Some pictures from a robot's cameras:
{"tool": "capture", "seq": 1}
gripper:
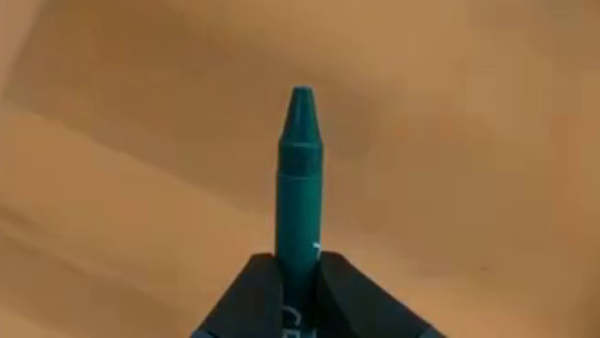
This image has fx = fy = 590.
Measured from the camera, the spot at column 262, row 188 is 14 centimetres away.
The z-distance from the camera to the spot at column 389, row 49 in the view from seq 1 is 14 centimetres.
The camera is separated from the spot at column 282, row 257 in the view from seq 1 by 10 centimetres.
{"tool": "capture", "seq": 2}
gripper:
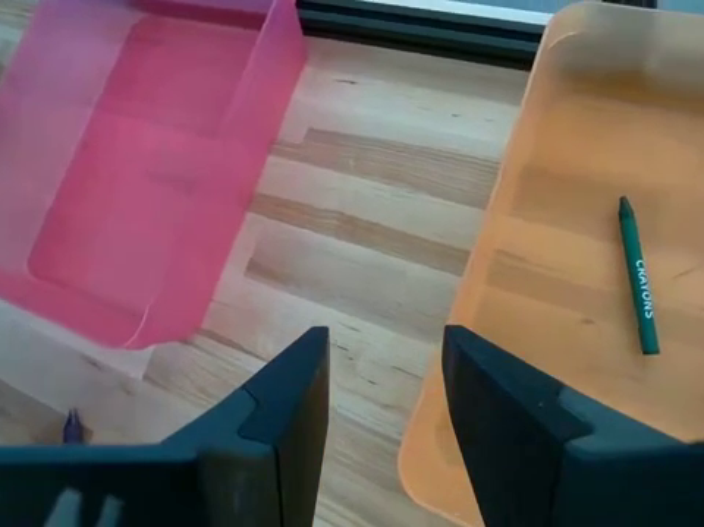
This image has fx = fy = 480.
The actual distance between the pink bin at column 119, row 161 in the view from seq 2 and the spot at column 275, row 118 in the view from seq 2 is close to 13 centimetres.
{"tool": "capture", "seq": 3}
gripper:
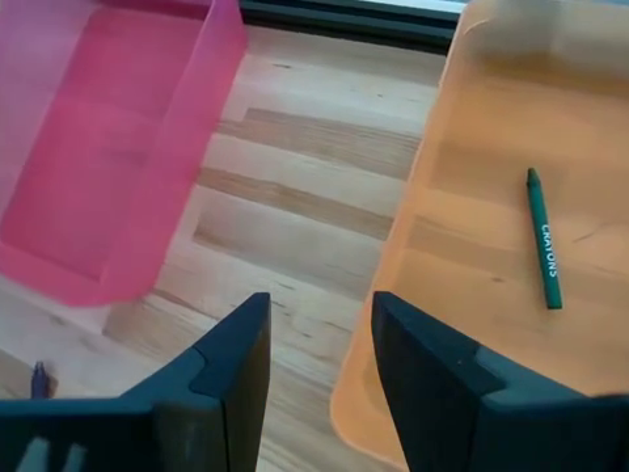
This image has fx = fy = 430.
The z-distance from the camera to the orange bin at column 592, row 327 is 26 centimetres.
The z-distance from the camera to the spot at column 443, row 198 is 29 centimetres.
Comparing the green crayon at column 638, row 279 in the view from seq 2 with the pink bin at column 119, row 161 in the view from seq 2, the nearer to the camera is the green crayon.
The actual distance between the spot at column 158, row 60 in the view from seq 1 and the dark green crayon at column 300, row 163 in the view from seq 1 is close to 5 centimetres.
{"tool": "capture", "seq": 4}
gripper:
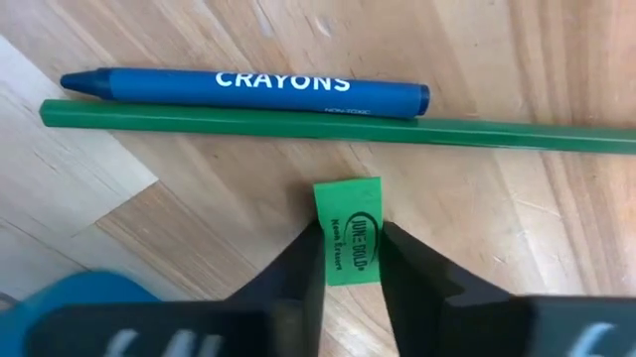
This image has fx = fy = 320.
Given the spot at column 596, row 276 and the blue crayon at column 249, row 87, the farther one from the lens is the spot at column 596, row 276.
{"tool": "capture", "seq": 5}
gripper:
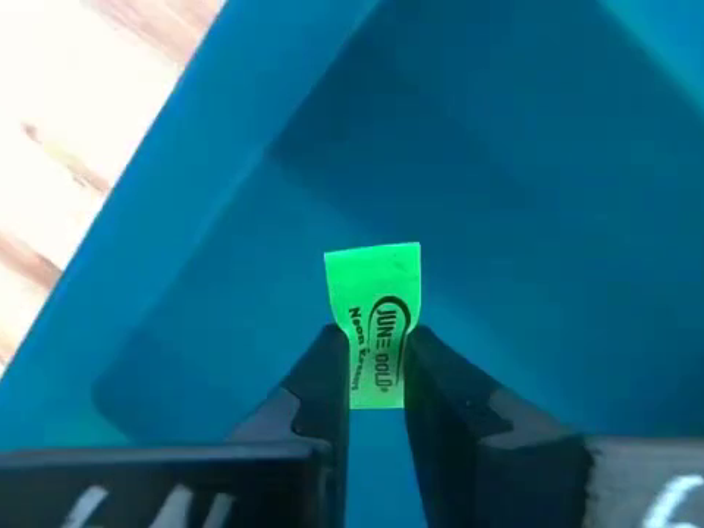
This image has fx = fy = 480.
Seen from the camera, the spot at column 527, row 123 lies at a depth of 14 centimetres.
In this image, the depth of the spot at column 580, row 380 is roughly 17 centimetres.
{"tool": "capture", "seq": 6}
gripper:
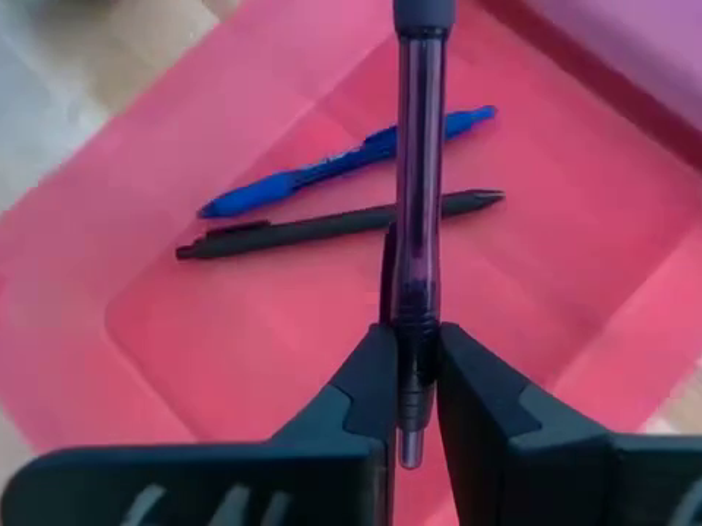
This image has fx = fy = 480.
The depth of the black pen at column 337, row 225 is 21 centimetres.
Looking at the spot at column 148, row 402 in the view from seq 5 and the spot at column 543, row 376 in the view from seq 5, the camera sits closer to the spot at column 543, row 376 in the view from seq 5.
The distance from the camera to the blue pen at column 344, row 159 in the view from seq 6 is 22 centimetres.
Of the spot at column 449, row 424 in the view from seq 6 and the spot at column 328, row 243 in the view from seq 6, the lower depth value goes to the spot at column 449, row 424 in the view from seq 6.
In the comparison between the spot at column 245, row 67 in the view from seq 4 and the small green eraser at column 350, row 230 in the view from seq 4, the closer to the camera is the spot at column 245, row 67 in the view from seq 4.
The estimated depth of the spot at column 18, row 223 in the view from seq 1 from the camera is 13 centimetres.
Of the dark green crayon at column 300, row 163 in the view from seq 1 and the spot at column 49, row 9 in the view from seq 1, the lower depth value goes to the dark green crayon at column 300, row 163 in the view from seq 1.
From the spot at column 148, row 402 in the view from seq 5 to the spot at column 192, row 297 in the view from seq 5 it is 6 centimetres.
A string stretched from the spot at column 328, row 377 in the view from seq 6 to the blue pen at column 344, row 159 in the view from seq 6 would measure 10 centimetres.
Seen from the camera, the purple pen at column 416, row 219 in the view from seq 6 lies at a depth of 9 centimetres.
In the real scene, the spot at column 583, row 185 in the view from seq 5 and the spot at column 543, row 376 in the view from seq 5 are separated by 7 centimetres, point to point.
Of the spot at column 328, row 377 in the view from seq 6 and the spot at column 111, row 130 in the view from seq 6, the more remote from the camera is the spot at column 111, row 130 in the view from seq 6.
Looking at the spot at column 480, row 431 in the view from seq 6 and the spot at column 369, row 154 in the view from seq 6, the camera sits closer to the spot at column 480, row 431 in the view from seq 6.
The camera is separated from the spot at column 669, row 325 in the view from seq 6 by 19 centimetres.
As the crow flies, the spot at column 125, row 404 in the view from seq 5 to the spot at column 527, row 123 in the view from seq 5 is 19 centimetres.
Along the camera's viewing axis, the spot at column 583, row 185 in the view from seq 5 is 14 centimetres out.
